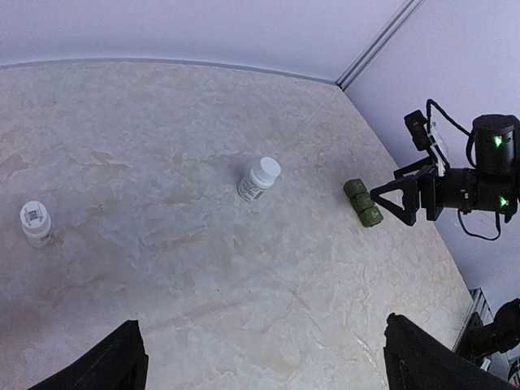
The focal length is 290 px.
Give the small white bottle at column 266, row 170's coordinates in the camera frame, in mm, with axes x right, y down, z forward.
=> (6, -30, 338)
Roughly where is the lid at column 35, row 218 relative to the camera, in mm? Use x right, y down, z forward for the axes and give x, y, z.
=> (-187, 19, 186)
